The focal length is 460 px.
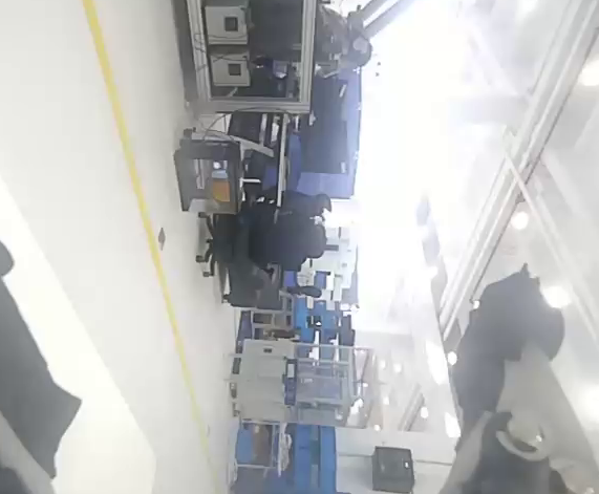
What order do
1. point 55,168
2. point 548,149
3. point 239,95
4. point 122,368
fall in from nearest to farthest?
point 55,168
point 122,368
point 239,95
point 548,149

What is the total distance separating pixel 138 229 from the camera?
8.397ft

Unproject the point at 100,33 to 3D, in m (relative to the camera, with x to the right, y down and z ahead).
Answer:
(-0.874, -0.914, 1.973)

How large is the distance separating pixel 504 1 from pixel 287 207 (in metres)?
4.344

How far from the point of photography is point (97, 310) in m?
2.081

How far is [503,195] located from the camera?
6.753 m

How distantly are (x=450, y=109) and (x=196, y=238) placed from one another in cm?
416.8

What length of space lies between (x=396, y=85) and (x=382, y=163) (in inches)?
39.58

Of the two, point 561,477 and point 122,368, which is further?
point 122,368

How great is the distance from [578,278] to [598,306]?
380mm

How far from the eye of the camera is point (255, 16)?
3.100 metres

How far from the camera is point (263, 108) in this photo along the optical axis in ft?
11.205

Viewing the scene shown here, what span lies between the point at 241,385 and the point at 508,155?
185.76 inches

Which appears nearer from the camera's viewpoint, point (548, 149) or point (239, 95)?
point (239, 95)

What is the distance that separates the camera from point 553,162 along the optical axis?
628.4 centimetres

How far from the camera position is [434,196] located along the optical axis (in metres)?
7.239

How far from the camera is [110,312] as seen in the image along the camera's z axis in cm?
223.7

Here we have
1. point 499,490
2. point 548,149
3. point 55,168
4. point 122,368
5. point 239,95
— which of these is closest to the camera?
point 499,490

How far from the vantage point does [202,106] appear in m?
3.424

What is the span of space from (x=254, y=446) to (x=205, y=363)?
2.191 m

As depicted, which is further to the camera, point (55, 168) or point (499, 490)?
point (55, 168)

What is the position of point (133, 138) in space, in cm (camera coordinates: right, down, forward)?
(-89.8, -56.5, 241.9)

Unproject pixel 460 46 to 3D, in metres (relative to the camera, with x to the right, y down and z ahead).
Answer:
(2.039, -2.607, 6.531)
